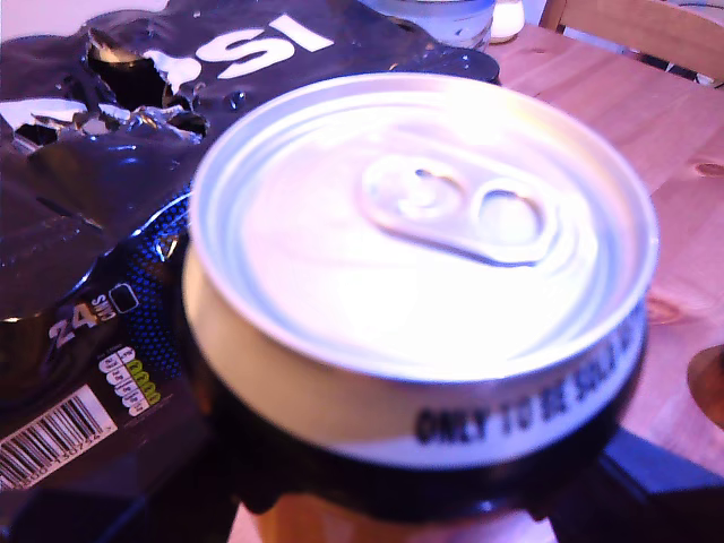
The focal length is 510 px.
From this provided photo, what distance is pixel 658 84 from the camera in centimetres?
56.3

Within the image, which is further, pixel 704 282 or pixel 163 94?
pixel 704 282

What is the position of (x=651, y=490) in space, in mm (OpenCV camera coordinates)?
(42, 32, 77)

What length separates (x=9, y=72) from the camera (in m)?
0.307

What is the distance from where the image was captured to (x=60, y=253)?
205mm

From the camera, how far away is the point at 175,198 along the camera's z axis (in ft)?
0.752

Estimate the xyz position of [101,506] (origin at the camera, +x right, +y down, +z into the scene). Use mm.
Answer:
(-36, 31, 69)

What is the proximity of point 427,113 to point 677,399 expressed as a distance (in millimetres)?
296

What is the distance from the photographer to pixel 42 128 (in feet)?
0.870

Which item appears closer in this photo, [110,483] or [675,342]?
[110,483]

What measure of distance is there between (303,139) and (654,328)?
330mm

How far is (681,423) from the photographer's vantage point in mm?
289

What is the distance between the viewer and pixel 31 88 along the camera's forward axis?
298 mm

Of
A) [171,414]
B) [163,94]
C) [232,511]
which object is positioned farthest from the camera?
[163,94]

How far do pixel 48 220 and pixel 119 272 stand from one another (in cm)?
4.3

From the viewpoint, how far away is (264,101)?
290 millimetres

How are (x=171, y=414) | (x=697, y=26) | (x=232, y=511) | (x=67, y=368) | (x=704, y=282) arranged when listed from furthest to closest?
(x=697, y=26) > (x=704, y=282) > (x=171, y=414) > (x=67, y=368) > (x=232, y=511)

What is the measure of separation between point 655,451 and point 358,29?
1.123ft

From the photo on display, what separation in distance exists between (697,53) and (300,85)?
57.6 centimetres

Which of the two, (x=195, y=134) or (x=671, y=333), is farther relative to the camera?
(x=671, y=333)

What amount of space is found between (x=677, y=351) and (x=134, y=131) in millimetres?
338

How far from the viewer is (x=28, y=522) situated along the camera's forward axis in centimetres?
5.6

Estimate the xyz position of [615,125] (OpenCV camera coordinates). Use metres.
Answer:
(0.241, -0.150, 0.504)
